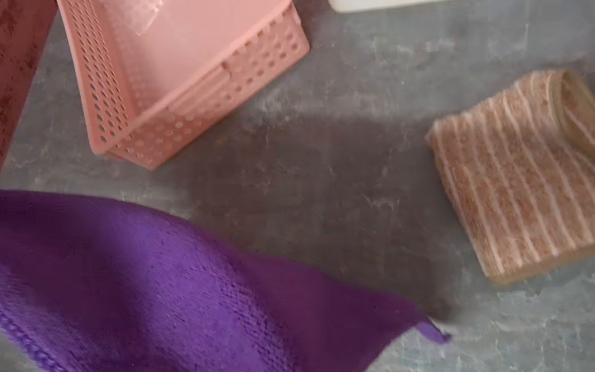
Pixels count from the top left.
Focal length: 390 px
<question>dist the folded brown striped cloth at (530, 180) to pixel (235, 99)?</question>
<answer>~12.2 inches</answer>
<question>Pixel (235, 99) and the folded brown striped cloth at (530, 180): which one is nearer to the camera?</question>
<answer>the folded brown striped cloth at (530, 180)</answer>
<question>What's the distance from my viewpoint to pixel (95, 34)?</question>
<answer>~21.9 inches</answer>
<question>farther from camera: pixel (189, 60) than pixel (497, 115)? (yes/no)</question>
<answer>yes</answer>
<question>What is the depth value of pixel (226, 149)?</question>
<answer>~18.1 inches</answer>
